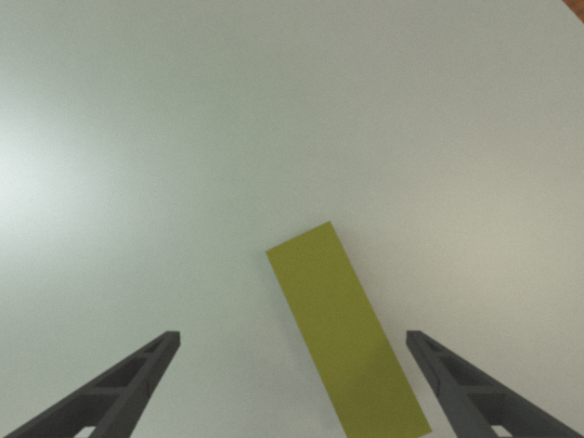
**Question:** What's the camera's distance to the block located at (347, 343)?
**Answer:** Estimated at 15.9 cm.

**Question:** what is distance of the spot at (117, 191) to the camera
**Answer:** It's roughly 22.3 cm from the lens.

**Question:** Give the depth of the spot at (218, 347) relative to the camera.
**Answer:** It's about 20.3 cm away.

